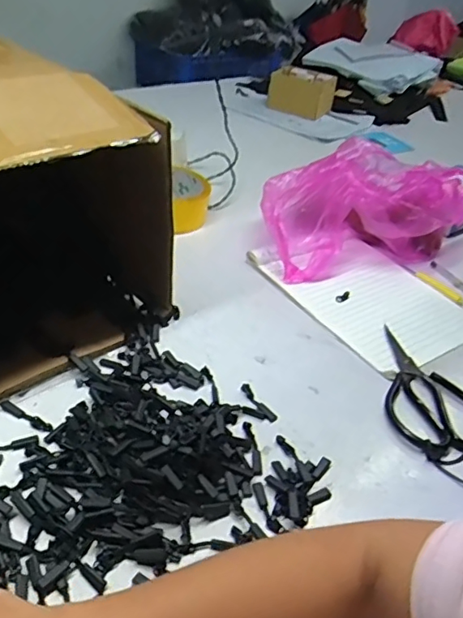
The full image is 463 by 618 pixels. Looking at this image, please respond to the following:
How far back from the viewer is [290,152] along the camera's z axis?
1226 millimetres

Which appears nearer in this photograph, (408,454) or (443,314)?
(408,454)

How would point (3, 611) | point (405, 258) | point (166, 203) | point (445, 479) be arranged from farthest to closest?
point (405, 258)
point (166, 203)
point (445, 479)
point (3, 611)

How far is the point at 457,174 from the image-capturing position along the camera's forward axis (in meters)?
0.77

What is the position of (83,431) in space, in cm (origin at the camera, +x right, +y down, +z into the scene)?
(-13.5, 11.1, 49.1)

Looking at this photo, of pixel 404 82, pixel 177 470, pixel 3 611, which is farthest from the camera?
pixel 404 82

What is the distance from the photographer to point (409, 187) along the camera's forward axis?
756 millimetres

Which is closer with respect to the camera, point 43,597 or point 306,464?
point 43,597

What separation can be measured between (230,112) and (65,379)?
2.970 feet

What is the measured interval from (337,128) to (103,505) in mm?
1062

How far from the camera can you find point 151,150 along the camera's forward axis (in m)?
0.51

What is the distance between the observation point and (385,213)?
0.73 metres

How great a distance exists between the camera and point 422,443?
1.709 feet

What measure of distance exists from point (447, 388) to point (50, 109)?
485 millimetres

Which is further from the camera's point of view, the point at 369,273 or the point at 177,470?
the point at 369,273

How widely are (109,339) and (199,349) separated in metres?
0.10

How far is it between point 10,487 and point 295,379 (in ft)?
0.97

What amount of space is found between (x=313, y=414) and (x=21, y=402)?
0.951 feet

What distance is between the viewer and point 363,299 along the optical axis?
707mm

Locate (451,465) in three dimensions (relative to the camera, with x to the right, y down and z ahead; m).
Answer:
(0.206, 0.147, 0.507)

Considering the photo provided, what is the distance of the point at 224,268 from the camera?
0.74m

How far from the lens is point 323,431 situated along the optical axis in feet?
1.75

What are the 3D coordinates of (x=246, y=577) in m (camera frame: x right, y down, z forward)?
(0.009, 0.157, 0.314)
